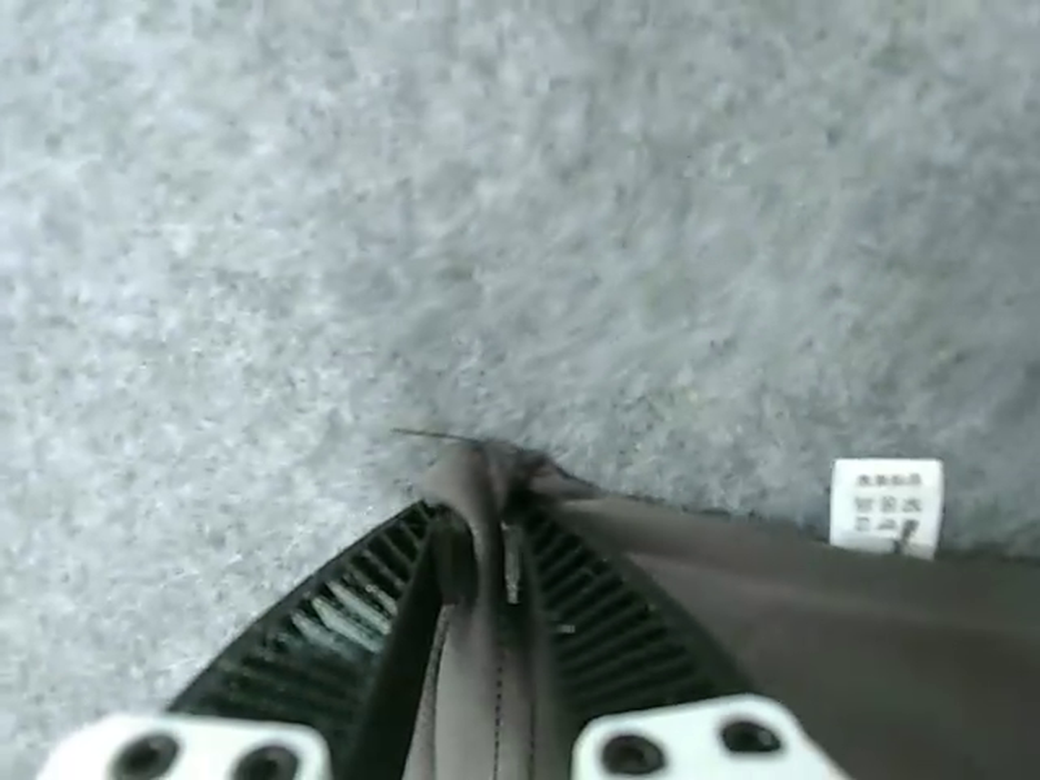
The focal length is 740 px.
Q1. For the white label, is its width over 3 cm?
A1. No.

